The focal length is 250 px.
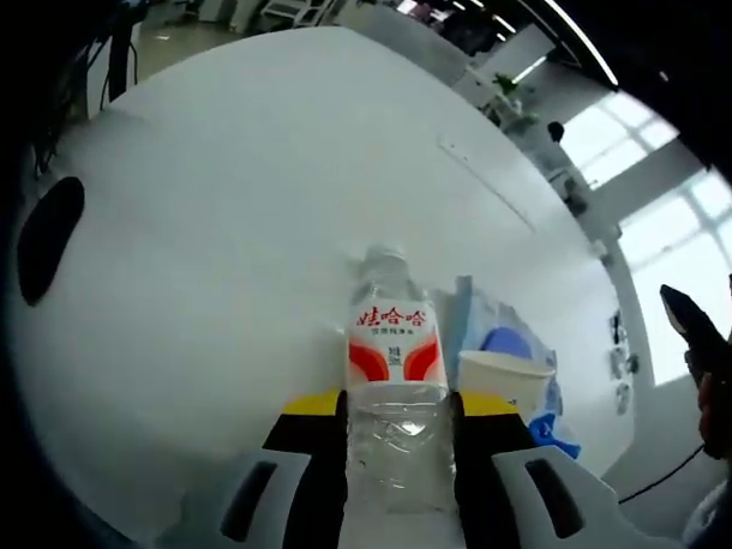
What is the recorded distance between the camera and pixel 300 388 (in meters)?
0.14

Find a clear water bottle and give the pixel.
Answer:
(394, 361)

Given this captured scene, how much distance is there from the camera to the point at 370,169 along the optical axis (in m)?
0.26

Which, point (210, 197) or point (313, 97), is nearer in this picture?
point (210, 197)

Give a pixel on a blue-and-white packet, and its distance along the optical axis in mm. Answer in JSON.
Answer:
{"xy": [495, 330], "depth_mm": 233}

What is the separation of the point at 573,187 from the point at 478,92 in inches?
60.79

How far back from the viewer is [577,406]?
0.30m

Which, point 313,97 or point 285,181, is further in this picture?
point 313,97

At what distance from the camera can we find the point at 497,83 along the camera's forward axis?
228.6cm

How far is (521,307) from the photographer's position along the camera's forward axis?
30.1cm

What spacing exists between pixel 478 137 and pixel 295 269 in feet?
2.01

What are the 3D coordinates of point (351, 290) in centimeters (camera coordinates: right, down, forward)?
(-1.1, 1.2, 19.0)

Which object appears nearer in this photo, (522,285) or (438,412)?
(438,412)

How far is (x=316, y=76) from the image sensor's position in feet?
1.02

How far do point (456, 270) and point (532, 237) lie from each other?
0.30 meters

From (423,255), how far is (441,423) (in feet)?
0.56

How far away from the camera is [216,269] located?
14.7 centimetres

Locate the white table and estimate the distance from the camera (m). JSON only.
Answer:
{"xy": [223, 229], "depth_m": 0.160}

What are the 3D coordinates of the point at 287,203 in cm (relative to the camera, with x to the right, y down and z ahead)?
(-6.4, -5.8, 19.4)

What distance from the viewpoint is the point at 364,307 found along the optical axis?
0.13 meters

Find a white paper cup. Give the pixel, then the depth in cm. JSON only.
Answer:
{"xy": [504, 379], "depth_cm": 12.8}
